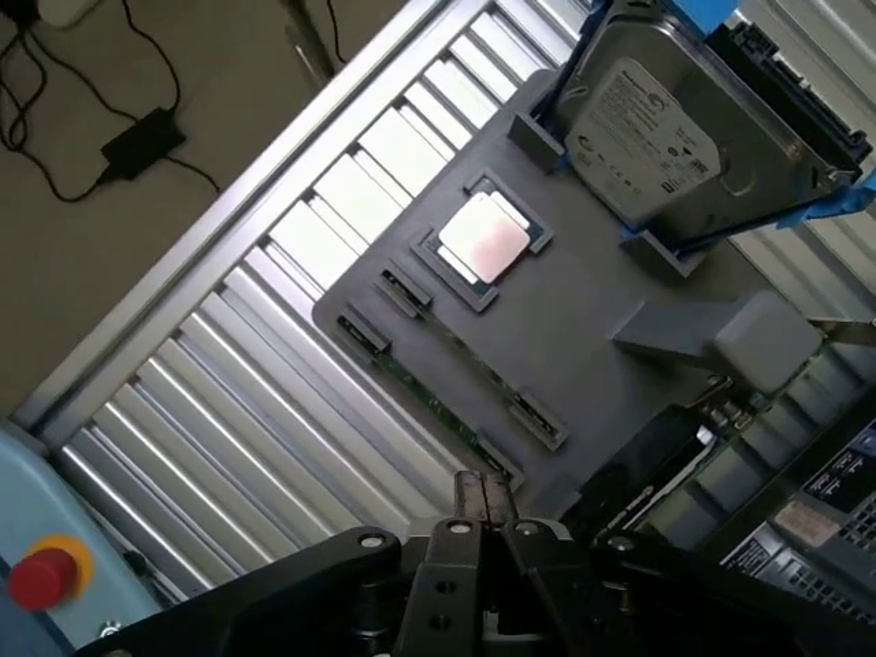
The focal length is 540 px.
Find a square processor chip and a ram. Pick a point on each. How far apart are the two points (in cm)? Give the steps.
Square processor chip: at (482, 236), depth ≈ 30.9 cm
Ram: at (441, 403), depth ≈ 32.5 cm
Offset across the image ≈ 10.0 cm
Depth offset = 32.5 - 30.9 = 1.6 cm
Distance = sqrt(offset across the image^2 + depth offset^2) = sqrt(10.0^2 + 1.6^2) = 10.1 cm
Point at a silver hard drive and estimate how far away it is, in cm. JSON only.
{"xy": [657, 115], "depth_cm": 21.3}
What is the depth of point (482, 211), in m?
0.308
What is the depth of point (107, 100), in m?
1.157
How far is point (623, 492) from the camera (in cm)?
26.2
